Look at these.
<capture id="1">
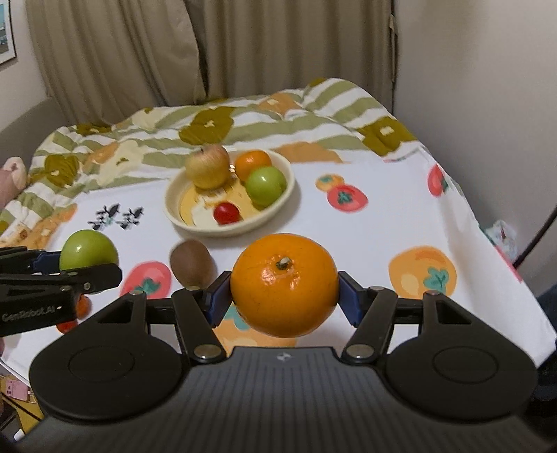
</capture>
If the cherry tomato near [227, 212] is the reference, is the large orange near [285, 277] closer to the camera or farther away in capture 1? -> closer
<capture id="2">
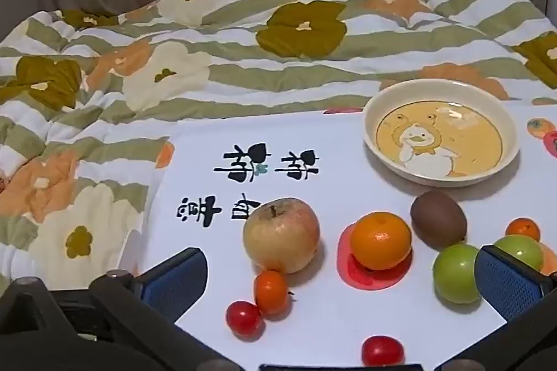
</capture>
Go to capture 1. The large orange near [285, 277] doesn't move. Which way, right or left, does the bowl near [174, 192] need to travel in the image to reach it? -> right
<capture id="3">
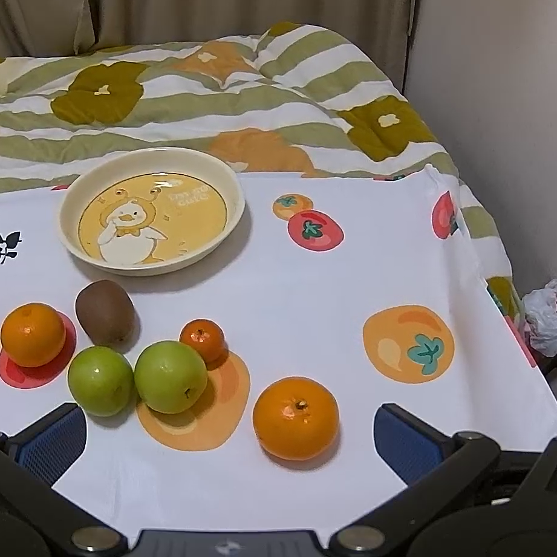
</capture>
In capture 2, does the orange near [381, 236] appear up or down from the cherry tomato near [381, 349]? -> up
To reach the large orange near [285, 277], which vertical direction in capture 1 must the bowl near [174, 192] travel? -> down
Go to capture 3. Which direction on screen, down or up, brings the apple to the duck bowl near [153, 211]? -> up
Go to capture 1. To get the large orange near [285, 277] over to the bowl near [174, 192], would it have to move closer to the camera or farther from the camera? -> farther
